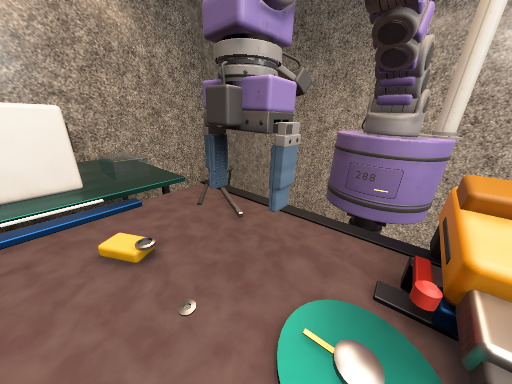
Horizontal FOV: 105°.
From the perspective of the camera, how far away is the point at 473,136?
4.803 ft

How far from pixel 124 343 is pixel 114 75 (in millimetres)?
1935

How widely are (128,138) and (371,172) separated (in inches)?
74.39

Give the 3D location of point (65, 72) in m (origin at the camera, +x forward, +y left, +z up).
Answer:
(1.327, 1.281, 0.804)

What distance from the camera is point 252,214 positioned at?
58.7 cm

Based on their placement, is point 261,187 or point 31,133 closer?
point 31,133

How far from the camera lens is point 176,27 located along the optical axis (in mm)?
1806

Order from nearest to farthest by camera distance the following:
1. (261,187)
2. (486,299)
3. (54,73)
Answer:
1. (486,299)
2. (54,73)
3. (261,187)

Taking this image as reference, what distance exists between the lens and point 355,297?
328 millimetres

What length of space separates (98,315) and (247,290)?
0.711 ft

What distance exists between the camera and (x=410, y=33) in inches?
16.77

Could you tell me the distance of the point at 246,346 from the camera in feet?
0.827

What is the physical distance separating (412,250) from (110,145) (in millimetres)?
2023

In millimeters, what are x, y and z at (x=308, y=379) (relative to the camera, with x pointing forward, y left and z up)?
(213, -57, -203)

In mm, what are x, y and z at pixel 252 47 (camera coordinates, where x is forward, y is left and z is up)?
(173, 3, 127)

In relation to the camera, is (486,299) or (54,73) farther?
(54,73)

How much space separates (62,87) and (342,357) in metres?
2.001

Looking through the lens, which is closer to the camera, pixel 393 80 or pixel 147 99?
pixel 393 80

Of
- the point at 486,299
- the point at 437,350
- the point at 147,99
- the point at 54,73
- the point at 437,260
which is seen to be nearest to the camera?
the point at 486,299

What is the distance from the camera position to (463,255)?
0.815ft

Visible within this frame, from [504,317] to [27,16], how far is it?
2.183 meters

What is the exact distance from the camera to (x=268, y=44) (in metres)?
0.177

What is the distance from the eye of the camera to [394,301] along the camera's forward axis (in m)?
0.312
